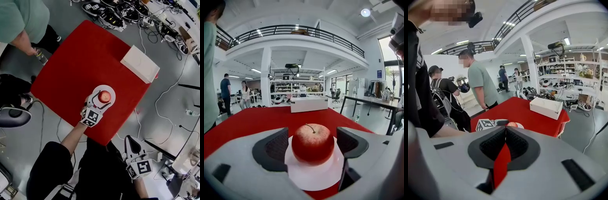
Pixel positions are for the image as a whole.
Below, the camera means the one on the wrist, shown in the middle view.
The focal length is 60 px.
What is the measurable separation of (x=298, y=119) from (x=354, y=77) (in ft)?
18.148

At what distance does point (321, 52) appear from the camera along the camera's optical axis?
190.3 centimetres

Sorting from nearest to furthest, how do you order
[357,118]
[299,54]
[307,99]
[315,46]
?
[307,99]
[357,118]
[315,46]
[299,54]

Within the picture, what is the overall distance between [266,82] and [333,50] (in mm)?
2834

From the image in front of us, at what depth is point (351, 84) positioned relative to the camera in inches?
140.70

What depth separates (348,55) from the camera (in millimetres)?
1895

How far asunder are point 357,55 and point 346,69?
6.896ft

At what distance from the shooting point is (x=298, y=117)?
0.313m

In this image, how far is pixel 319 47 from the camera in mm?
1726

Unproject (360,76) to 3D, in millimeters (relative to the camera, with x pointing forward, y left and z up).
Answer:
(2994, -4055, 1786)

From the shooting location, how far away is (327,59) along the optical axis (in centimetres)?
279.6

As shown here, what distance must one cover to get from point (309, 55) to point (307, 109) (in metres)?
3.200

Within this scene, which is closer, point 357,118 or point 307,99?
point 307,99

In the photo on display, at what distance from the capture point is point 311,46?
169.2 cm

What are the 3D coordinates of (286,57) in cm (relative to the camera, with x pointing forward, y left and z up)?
(292.2, 109.9, 237.5)

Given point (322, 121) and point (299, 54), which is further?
point (299, 54)

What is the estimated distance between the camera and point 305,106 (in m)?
0.366
